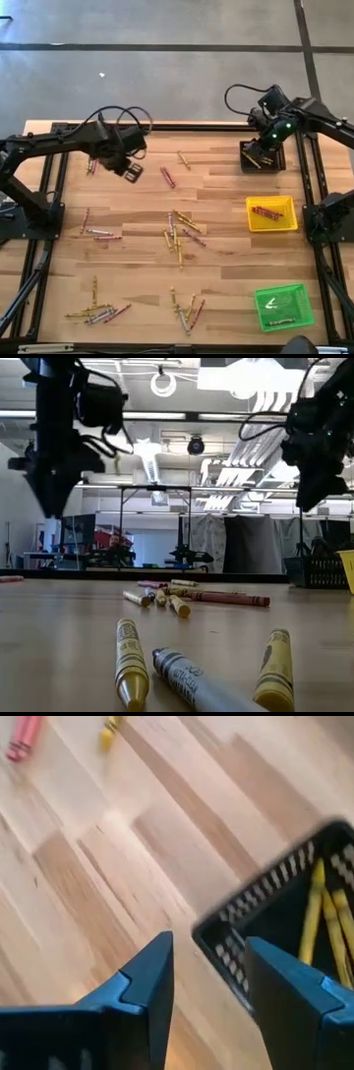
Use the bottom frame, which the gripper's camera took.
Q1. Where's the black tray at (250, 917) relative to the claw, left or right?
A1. right

